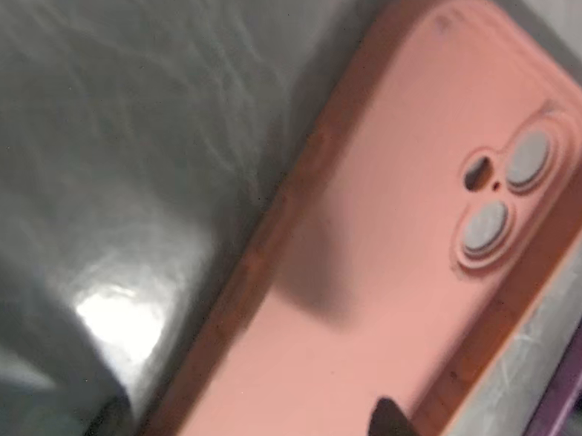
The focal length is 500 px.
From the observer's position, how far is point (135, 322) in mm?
90

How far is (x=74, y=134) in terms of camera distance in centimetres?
6.9

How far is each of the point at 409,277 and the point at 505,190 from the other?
2.9 cm

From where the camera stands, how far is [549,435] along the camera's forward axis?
190mm

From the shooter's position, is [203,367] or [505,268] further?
[505,268]

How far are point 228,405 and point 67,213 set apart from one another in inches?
2.11

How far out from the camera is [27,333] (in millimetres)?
81

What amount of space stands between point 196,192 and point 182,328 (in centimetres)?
2.7

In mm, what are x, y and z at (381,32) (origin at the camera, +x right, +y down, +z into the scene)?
(15, -30, 83)

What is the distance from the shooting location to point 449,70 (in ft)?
0.303

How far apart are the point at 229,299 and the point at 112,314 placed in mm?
21

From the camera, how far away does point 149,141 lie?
7.5 cm

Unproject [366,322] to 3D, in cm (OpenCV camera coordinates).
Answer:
(1.6, 2.1, 11.7)

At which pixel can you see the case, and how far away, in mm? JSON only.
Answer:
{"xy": [340, 311], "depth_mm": 111}

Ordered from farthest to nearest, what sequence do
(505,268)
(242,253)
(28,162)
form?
(505,268) > (242,253) > (28,162)

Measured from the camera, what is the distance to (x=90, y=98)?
68 millimetres

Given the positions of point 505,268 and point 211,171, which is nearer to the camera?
point 211,171

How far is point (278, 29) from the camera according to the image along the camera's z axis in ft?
0.250
